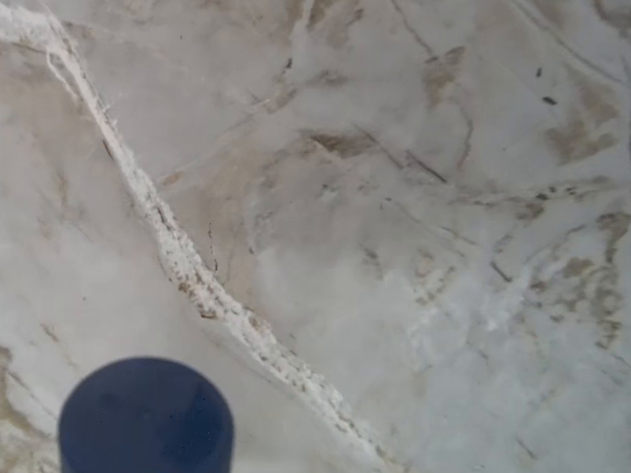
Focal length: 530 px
How far back from the lens is pixel (x=623, y=175)? No need to be exact.
9 inches
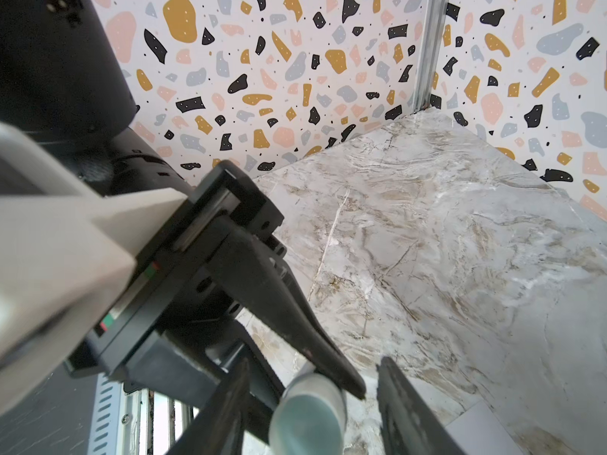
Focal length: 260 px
How far back from the lens is pixel (x=182, y=319)? No need to be exact.
4 inches
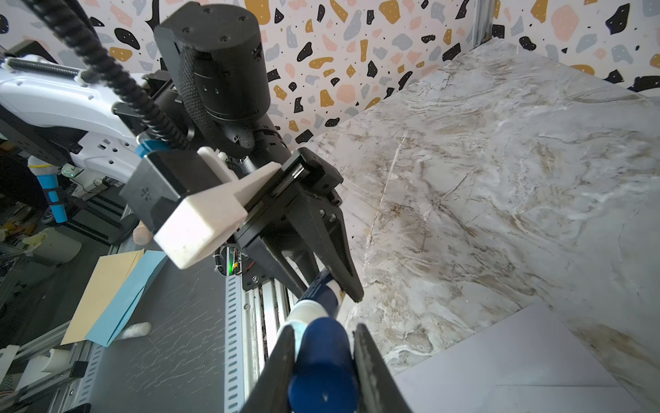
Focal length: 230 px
How far back from the lens is pixel (x=439, y=183)? No need to be exact.
18 inches
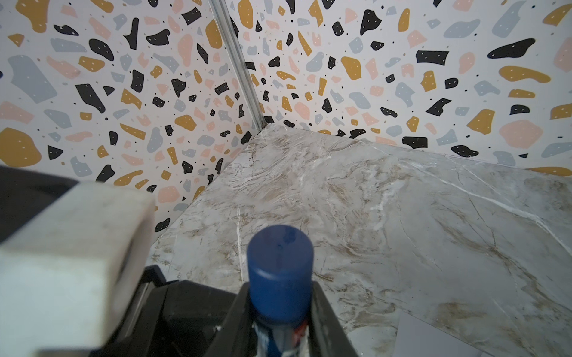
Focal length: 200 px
How far back from the lens is pixel (x=201, y=68)? No need to be exact.
23 inches
